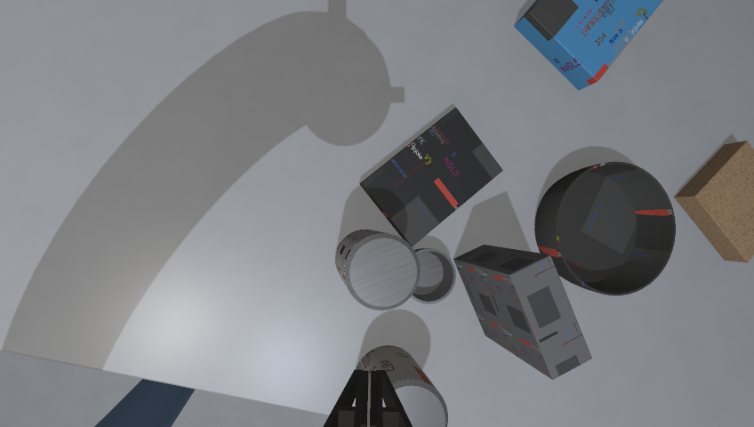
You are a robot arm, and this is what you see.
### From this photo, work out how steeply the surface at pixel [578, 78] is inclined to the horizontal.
90°

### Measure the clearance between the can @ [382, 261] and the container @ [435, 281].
0.6cm

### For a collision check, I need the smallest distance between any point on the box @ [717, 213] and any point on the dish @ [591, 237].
5.6cm

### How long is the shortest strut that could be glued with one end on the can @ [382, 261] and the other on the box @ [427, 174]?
1.5cm

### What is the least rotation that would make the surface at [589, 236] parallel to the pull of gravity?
90°

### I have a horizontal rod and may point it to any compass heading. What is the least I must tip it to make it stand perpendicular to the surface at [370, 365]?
0°

